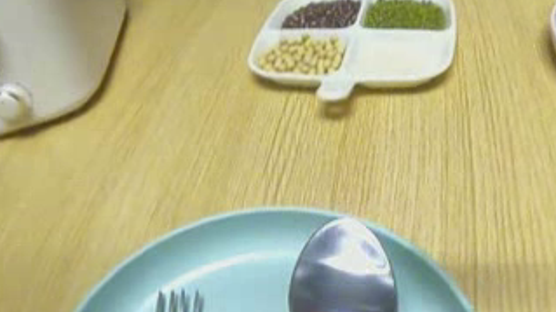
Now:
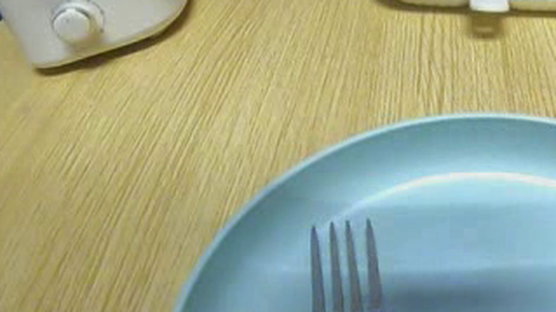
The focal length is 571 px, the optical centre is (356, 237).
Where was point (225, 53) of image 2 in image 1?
[126, 130]
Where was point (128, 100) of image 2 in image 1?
[50, 170]
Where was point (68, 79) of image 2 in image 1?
[7, 146]
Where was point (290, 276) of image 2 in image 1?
out of view
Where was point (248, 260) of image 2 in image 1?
out of view
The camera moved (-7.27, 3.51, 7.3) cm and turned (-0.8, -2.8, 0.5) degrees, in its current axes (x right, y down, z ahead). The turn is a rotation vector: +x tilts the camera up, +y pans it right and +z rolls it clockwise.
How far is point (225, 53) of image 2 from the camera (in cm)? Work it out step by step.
In image 1: (126, 130)
Lens distortion: too large to triangulate
Depth ≈ 33.3 cm
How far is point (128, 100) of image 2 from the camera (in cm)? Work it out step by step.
In image 1: (50, 170)
Lens distortion: too large to triangulate
Depth ≈ 31.5 cm
